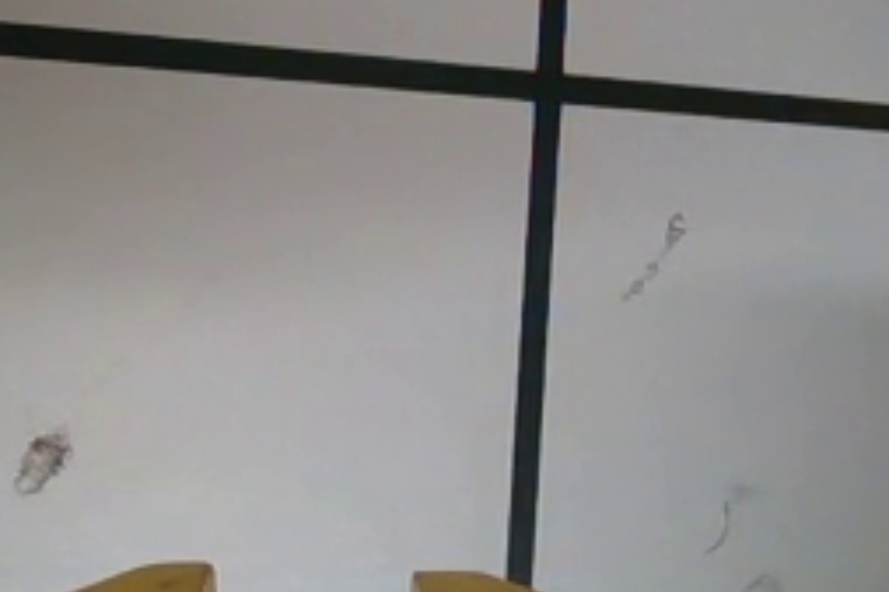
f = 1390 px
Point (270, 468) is 0.0 centimeters above the tabletop.
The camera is 16.4 centimeters above the tabletop.
